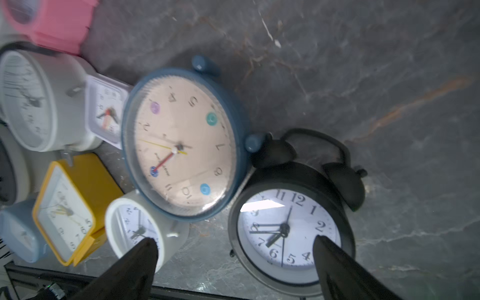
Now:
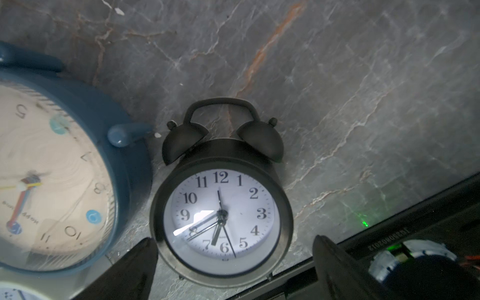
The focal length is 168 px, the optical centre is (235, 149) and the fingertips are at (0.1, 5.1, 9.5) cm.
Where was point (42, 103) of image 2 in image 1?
[214, 105]
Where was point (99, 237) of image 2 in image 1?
[202, 204]
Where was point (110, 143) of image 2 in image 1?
[245, 147]
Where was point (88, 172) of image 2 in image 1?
[216, 158]
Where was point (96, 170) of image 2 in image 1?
[222, 159]
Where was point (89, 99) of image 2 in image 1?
[237, 107]
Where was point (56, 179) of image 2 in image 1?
[192, 153]
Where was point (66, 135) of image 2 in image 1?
[213, 127]
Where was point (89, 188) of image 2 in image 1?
[211, 169]
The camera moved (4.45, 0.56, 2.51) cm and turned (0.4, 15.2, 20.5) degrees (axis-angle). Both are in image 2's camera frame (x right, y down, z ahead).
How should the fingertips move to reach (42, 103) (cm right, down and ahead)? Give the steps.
In image 1: (214, 105)
Lens distortion: small
With the camera's turn undone = (214, 105) rotated by (-0.4, -15.2, -20.5) degrees = (151, 122)
Shift in x = 151 − 42 = 109 px
Pixels from centre = 151 − 235 = -84 px
Depth = (focal length × move right − pixels from centre × move ahead) ÷ shift = (168 × 4.45 − (-84) × 2.51) ÷ 109 = (747.6 − (-210.84)) ÷ 109 = 958.44 ÷ 109 = 8.8 cm
Right of the camera ≈ -10.1 cm
Down from the camera ≈ -2.2 cm
Offset = (right, down, depth) − fingertips = (-10.1, -2.2, 8.8) − (0.1, 5.1, 9.5) = (-10.2, -7.3, -0.7) cm
Between the fingers? no
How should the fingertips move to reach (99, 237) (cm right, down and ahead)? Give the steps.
In image 1: (202, 204)
Lens distortion: small
With the camera's turn undone = (202, 204) rotated by (-0.4, -15.2, -20.5) degrees = (177, 226)
Shift in x = 177 − 99 = 78 px
Pixels from centre = 177 − 235 = -58 px
Depth = (focal length × move right − pixels from centre × move ahead) ÷ shift = (168 × 4.45 − (-58) × 2.51) ÷ 78 = (747.6 − (-145.58)) ÷ 78 = 893.18 ÷ 78 = 11.5 cm
Right of the camera ≈ -9.3 cm
Down from the camera ≈ 5.6 cm
Offset = (right, down, depth) − fingertips = (-9.3, 5.6, 11.5) − (0.1, 5.1, 9.5) = (-9.4, 0.5, 2.0) cm
Between the fingers? no
